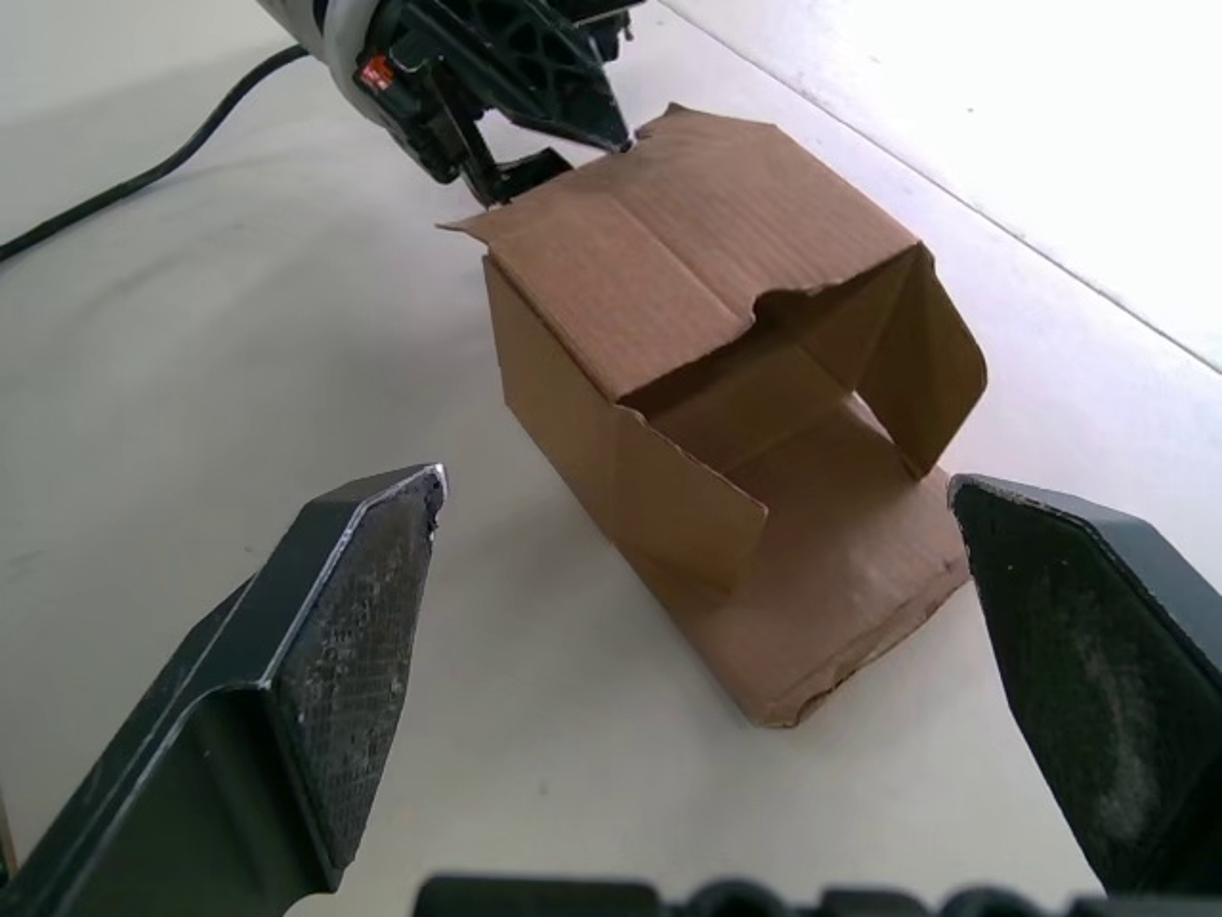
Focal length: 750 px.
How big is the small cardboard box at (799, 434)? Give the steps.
Real size ≈ 15.2 cm
Endpoints: (590, 165), (935, 609)
Size in the image = √((935 − 590)² + (609 − 165)²) = 562 px
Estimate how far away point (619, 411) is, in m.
0.16
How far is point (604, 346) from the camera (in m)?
0.17
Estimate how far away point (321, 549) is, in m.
0.07
